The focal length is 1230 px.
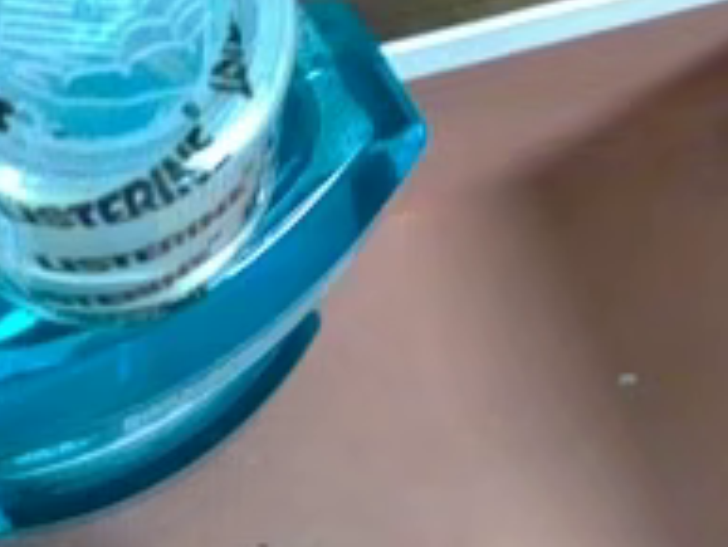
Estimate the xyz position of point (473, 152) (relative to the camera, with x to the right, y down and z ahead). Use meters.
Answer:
(0.021, -0.024, 0.249)

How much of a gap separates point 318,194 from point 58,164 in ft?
0.165

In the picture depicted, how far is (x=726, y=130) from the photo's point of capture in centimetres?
29.0

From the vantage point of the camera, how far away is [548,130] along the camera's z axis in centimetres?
24.9

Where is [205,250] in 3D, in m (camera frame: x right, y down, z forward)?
(-0.014, -0.002, 0.107)

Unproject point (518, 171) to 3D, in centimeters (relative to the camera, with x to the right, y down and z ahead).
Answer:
(3.3, -2.2, 27.2)

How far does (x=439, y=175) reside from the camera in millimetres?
257

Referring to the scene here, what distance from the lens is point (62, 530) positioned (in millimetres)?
247

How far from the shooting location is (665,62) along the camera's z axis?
0.755 ft

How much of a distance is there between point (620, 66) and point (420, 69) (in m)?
0.046

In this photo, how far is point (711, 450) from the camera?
27.4cm

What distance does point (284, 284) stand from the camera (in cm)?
14.0

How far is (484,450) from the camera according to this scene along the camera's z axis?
0.875 feet

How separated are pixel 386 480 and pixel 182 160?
181 mm

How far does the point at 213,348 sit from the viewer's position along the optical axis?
5.41 inches
